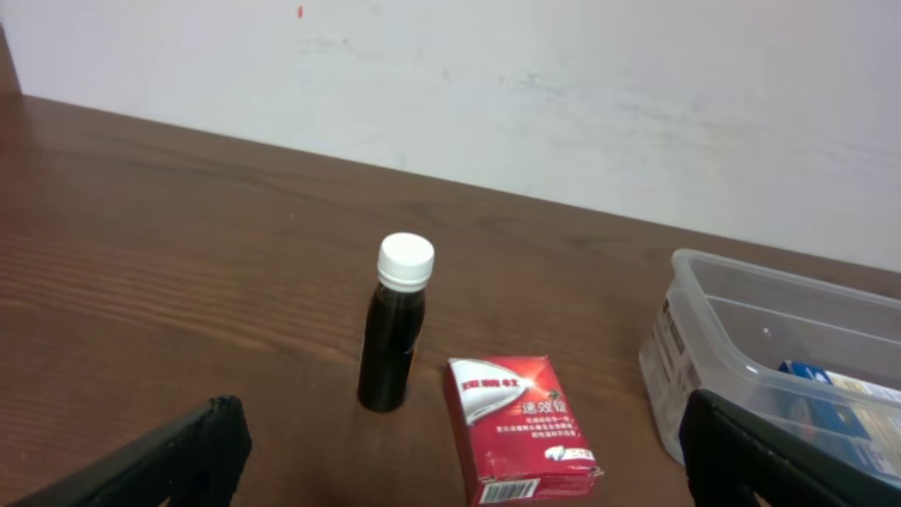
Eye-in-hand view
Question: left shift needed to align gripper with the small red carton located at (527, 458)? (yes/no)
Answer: No.

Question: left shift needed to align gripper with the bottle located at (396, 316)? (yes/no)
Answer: Yes.

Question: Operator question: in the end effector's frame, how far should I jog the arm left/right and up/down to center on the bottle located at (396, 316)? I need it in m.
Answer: Aligning the claw with the bottle located at (396, 316) in gripper coordinates takes 0.03 m to the left and 0.07 m down.

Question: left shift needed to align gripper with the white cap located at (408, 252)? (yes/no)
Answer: Yes.

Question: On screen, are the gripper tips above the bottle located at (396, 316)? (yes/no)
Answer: No.

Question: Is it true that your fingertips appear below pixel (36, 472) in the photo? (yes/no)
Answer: No.

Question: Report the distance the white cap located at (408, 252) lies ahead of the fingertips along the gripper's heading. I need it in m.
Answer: 0.14 m from the fingertips.

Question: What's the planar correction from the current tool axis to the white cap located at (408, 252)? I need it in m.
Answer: Move 0.02 m to the left and 0.03 m down.

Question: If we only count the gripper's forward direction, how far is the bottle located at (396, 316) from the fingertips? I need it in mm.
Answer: 139 mm in the pointing direction.

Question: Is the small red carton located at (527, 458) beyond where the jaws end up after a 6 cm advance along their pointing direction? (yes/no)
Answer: Yes.

